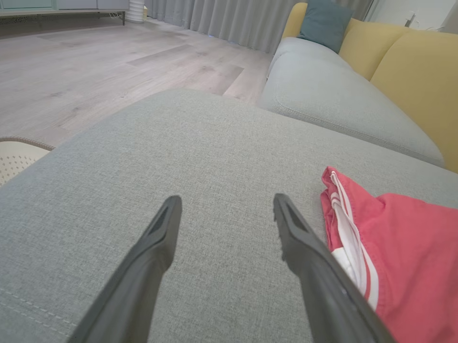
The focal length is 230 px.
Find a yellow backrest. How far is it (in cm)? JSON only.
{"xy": [445, 95], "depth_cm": 78.6}
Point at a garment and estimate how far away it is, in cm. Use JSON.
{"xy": [422, 257], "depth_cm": 20.0}
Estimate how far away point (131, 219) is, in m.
0.209
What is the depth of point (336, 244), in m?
0.217
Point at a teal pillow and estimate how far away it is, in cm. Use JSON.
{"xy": [324, 24], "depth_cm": 227.8}
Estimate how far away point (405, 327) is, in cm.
16.6
